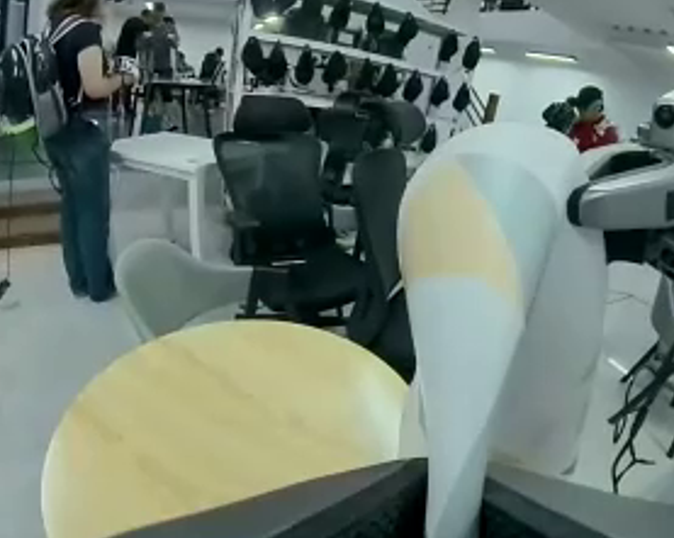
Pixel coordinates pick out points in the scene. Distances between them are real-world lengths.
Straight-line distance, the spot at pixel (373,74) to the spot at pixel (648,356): 2.82 m.
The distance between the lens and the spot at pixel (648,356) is 1.59 m.
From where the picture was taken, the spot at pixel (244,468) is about 0.49 m away.
